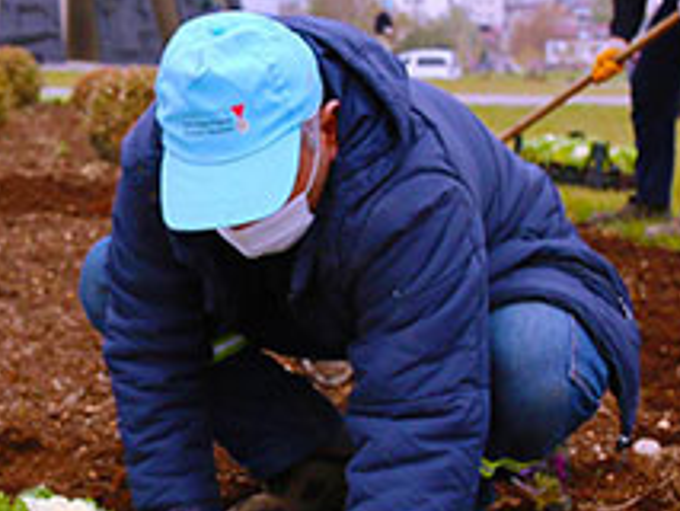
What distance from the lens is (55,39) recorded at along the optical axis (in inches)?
969

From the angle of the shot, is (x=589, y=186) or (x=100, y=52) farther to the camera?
(x=100, y=52)

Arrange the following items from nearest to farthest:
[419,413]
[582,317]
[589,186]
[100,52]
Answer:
[419,413] < [582,317] < [589,186] < [100,52]

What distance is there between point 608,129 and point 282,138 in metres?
13.3

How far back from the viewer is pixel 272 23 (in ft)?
7.24

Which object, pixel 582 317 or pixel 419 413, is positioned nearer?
pixel 419 413

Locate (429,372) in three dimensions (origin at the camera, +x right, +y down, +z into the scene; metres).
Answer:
(0.13, 0.17, 2.19)

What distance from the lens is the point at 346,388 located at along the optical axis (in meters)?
3.98

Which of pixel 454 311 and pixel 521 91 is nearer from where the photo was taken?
pixel 454 311

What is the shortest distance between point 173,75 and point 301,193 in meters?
0.26

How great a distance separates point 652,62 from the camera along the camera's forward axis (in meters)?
6.96

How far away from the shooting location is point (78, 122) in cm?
1186

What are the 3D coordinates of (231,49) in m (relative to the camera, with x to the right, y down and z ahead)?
(-0.15, -0.29, 2.05)

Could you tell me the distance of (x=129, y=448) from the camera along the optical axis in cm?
261

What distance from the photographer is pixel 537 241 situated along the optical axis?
2741 millimetres

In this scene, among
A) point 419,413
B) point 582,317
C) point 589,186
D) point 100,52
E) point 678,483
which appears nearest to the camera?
point 419,413

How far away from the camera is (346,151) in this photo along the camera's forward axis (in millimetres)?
2279

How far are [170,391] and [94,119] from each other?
21.6ft

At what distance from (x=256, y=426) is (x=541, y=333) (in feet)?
2.14

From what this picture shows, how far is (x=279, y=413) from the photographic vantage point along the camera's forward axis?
9.46ft

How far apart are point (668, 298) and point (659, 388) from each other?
123 centimetres

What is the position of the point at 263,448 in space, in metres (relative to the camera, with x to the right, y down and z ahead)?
(-0.15, 0.38, 2.89)

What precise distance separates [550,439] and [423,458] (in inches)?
19.2
